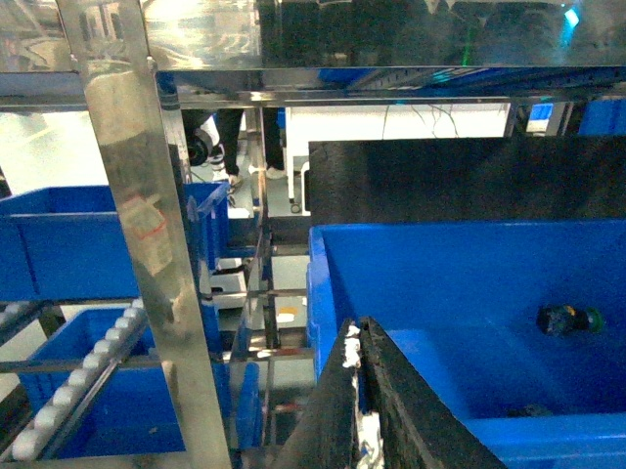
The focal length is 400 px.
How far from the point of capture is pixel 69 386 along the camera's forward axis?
1.636ft

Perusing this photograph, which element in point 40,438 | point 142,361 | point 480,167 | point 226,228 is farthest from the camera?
point 226,228

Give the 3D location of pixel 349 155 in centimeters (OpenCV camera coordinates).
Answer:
(3.4, -11.3, 51.1)

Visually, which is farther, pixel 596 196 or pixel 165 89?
pixel 596 196

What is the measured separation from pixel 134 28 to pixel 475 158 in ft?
1.471

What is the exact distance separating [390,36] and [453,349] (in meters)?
0.461

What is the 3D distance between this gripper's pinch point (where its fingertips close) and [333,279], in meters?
0.448

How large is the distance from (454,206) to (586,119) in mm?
731

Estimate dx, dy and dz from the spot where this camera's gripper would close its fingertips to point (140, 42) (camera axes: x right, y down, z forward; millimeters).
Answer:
(-91, -113, 77)

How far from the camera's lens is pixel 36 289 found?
711 millimetres

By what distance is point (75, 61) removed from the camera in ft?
0.587

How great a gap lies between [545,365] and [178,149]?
518 millimetres

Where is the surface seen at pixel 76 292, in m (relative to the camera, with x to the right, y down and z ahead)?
(-0.448, 0.089, 0.719)

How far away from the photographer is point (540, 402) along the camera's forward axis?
0.463 meters

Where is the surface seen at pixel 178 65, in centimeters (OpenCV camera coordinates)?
(-6.8, -8.3, 18.5)

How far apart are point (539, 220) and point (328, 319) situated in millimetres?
379

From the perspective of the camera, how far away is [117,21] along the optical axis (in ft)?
0.566

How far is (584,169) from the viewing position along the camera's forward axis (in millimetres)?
537

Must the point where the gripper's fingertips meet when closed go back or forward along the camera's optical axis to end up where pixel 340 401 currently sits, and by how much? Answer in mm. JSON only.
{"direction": "back", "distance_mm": 28}

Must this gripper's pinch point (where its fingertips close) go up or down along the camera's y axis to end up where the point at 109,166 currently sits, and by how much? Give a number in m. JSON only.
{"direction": "up", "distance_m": 0.066}

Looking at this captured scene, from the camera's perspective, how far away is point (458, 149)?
51.5 cm

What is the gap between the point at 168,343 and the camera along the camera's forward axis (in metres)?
0.271

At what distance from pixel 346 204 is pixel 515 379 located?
0.308m

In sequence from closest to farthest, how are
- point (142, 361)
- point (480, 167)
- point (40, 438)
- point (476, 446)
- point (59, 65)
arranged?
point (476, 446), point (59, 65), point (40, 438), point (480, 167), point (142, 361)

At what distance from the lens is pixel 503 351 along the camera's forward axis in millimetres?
541

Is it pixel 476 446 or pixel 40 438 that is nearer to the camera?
pixel 476 446

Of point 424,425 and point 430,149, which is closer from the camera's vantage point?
point 424,425
